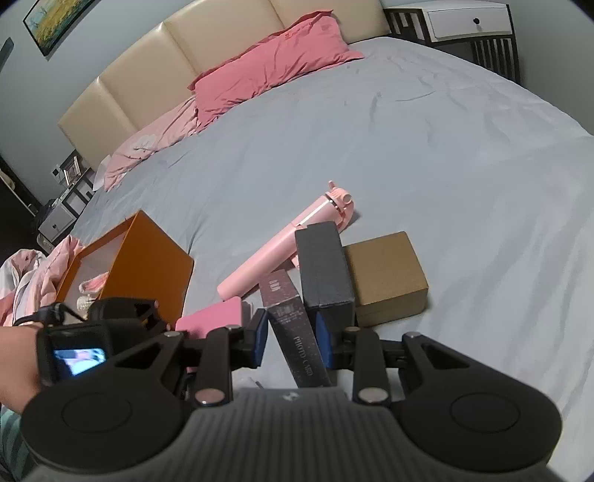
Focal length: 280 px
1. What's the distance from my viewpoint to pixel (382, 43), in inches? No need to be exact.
I'd estimate 33 in.
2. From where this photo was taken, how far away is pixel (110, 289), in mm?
Maybe 250 mm.
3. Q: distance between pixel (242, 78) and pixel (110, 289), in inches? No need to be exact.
It comes to 39 in.
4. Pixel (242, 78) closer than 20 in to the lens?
no
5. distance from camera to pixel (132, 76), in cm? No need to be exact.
102 cm.
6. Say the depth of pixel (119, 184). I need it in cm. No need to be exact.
104 cm.
